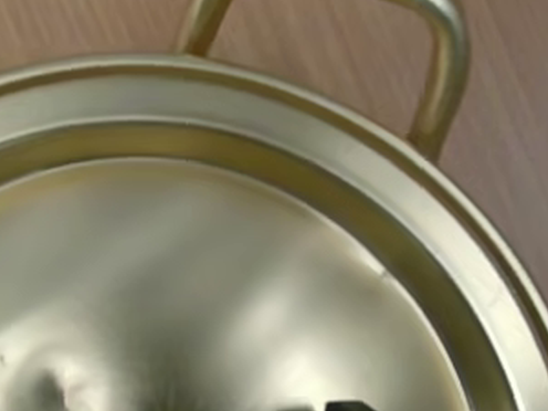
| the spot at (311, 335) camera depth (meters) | 0.14 |
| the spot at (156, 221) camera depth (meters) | 0.14 |
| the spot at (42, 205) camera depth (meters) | 0.14 |
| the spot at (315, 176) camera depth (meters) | 0.15 |
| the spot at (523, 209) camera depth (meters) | 0.22 |
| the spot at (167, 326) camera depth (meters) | 0.14 |
